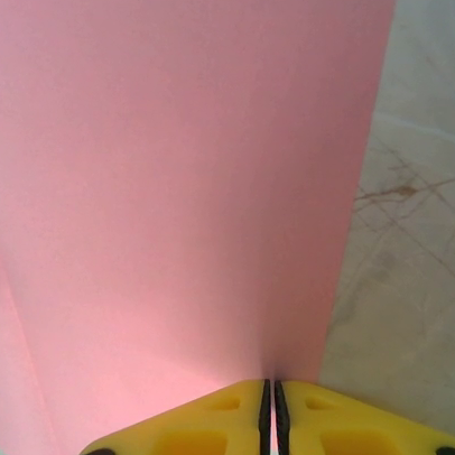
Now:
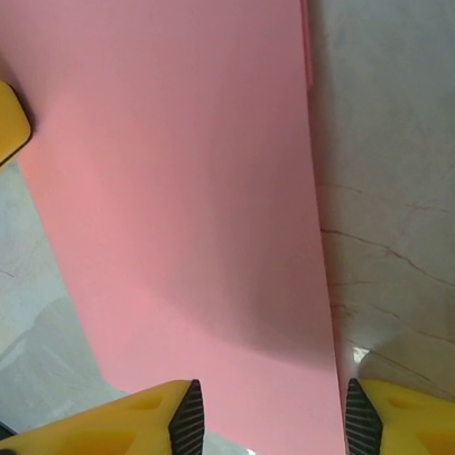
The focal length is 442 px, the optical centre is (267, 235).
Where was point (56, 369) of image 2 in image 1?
out of view
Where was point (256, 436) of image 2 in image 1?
out of view
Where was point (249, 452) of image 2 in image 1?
out of view
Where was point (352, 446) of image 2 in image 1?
on the gripper
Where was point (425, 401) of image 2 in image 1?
on the gripper
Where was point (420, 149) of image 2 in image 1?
out of view
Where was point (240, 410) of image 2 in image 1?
out of view
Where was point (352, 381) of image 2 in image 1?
on the gripper
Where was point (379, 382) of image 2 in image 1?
on the gripper
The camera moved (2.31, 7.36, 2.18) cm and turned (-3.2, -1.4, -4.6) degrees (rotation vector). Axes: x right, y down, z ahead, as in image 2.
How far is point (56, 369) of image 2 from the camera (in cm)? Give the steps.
Same point in image 1: out of view, so can't triangulate
Depth ≈ 19.6 cm
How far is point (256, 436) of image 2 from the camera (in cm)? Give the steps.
Same point in image 1: out of view, so can't triangulate
Depth ≈ 12.6 cm
